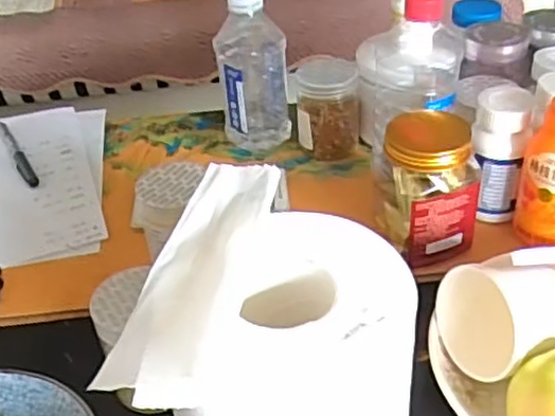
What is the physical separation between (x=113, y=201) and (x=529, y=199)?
0.357 m

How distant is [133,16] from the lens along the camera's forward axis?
1.205 meters

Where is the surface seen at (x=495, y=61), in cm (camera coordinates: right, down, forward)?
(19.0, -12.7, 62.1)

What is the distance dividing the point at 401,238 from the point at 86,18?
2.770 feet

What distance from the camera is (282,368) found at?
35.6cm

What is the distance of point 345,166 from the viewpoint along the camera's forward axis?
2.195ft

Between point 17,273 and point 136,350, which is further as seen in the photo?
point 17,273

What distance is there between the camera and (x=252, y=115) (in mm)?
676

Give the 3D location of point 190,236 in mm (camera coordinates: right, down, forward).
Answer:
(-52, 17, 425)

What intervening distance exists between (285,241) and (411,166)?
0.512 ft

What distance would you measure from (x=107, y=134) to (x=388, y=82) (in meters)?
0.305

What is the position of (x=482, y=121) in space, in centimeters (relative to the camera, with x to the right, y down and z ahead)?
(15.8, -6.7, 54.9)

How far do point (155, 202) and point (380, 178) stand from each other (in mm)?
175

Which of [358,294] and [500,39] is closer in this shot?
[358,294]

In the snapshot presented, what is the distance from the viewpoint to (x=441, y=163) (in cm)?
51.3

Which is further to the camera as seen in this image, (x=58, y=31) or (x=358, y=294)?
(x=58, y=31)

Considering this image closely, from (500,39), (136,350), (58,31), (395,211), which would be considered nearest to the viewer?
(136,350)

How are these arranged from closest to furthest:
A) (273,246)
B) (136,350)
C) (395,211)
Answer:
(136,350), (273,246), (395,211)

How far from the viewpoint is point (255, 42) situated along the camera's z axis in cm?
66.4

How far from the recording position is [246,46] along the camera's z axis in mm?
673

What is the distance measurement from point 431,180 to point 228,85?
234 millimetres

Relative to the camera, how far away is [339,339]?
35.7cm

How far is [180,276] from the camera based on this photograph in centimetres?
39.7
